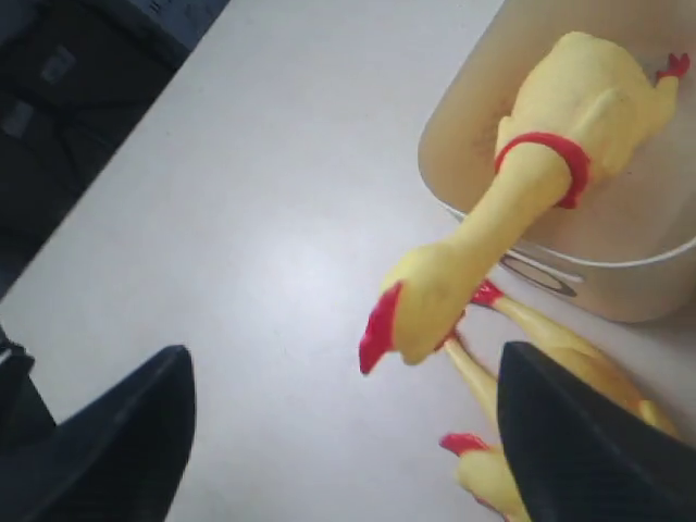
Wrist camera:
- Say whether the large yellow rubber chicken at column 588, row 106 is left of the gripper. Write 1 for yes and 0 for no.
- 0
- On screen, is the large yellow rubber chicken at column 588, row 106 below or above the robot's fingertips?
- above
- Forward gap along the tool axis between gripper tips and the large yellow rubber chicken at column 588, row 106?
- 20.8 cm
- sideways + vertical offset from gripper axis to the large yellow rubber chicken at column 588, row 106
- right 14.0 cm / up 3.6 cm
